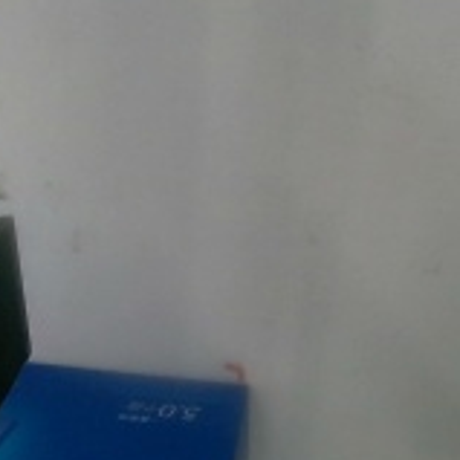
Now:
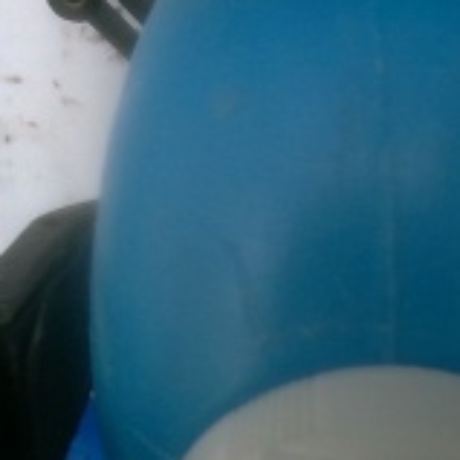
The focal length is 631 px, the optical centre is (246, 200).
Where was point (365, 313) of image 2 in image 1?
out of view
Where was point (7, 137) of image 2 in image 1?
out of view
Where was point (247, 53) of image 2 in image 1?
out of view
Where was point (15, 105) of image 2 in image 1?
out of view
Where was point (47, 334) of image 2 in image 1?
on the gripper
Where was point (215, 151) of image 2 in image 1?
out of view
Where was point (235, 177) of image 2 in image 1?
out of view
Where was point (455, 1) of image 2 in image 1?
out of view
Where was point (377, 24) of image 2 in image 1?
out of view
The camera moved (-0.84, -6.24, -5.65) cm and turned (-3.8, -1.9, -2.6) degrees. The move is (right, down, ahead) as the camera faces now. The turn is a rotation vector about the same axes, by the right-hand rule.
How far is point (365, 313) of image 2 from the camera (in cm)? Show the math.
Match in image 1: out of view, so can't triangulate
Depth ≈ 6.1 cm
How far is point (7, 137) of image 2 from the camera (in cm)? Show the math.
Match in image 1: out of view, so can't triangulate
Depth ≈ 32.7 cm
